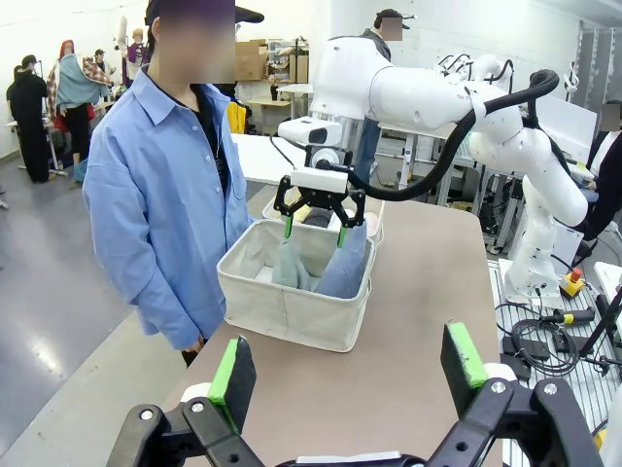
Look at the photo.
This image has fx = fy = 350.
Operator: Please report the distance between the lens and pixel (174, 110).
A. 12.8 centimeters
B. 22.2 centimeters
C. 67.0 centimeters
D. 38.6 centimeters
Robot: C. 67.0 centimeters
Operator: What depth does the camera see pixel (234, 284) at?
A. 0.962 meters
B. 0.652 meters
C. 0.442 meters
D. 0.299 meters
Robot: B. 0.652 meters
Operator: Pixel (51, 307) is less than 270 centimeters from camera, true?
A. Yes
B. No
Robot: A. Yes
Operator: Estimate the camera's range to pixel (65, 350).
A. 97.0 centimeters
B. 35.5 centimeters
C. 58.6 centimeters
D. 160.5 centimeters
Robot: D. 160.5 centimeters
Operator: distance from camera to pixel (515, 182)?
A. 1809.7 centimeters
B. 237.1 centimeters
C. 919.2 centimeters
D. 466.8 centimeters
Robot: B. 237.1 centimeters
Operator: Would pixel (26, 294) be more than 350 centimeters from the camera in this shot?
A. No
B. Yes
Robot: A. No
